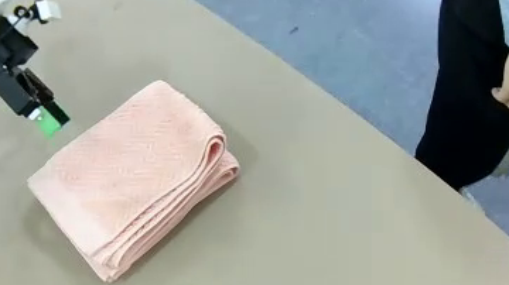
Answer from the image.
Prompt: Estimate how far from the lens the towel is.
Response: It's about 66.7 centimeters away.

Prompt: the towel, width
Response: Somewhere near 24.1 centimeters.

